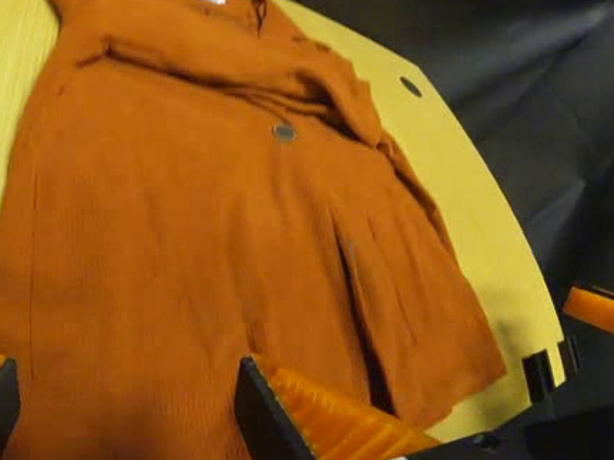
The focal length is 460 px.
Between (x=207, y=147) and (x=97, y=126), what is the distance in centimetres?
7.7

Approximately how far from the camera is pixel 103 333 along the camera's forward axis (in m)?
0.183

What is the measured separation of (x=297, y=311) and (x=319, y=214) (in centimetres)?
8.9

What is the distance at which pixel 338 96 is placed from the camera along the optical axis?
40.9cm

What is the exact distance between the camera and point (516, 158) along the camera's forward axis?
1.074 m

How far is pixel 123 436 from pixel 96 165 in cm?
16.3

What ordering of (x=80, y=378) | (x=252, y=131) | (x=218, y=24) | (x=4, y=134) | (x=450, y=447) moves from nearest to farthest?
(x=450, y=447) < (x=80, y=378) < (x=4, y=134) < (x=252, y=131) < (x=218, y=24)

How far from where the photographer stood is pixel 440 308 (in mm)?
366

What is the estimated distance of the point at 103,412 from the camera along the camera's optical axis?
6.45 inches

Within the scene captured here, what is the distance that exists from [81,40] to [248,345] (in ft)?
0.852

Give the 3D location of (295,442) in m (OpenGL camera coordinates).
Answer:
(0.002, -0.060, -0.105)

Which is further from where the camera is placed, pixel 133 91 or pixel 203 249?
pixel 133 91

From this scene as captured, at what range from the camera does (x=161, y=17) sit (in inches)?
13.18

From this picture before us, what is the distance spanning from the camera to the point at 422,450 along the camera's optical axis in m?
0.092

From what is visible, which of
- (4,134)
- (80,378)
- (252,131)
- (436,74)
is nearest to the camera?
(80,378)

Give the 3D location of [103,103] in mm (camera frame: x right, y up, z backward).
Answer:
(-127, 93, -259)

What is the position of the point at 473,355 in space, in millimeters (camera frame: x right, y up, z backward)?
(151, -119, -362)

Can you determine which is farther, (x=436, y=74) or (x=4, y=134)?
(x=436, y=74)

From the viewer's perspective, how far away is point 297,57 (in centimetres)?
41.5

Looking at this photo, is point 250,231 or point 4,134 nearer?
point 4,134

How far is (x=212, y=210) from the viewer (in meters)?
0.265

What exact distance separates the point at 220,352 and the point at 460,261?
0.335 m

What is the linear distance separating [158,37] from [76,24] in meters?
0.067
